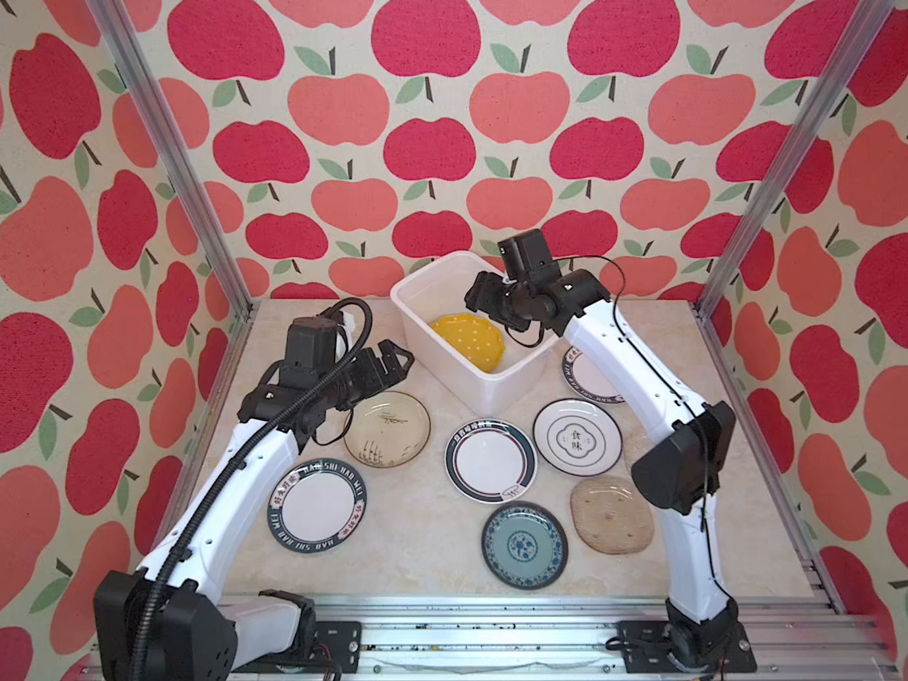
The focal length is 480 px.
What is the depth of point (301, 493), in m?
0.914
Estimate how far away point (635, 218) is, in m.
1.089
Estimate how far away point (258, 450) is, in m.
0.505
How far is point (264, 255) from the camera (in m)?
1.162
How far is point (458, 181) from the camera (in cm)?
102.2
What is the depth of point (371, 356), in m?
0.692
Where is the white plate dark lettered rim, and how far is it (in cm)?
(316, 506), 89.2 cm
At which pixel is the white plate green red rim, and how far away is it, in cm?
(489, 461), 95.4 cm
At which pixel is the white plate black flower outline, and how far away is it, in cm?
(580, 437), 98.6 cm
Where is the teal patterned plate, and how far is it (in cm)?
(525, 546), 85.3 cm
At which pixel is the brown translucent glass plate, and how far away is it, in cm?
(609, 515), 89.0 cm
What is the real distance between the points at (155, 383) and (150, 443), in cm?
11.0
